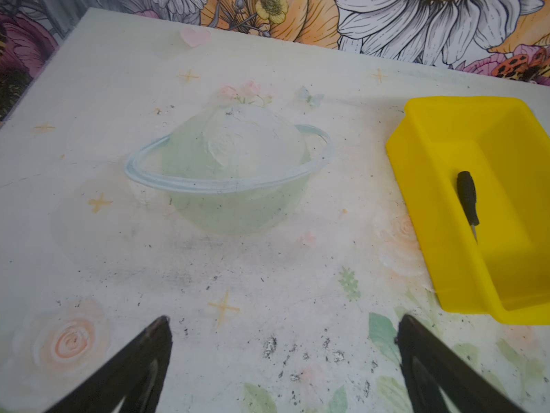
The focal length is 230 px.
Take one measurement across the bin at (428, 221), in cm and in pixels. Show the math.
Actual size ≈ 25.1 cm
Opposite edges: (470, 97), (549, 324)
Size in pixels = √((549 - 470)² + (324 - 97)²) = 240 px
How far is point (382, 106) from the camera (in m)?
0.39
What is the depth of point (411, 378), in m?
0.09
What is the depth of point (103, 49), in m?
0.37
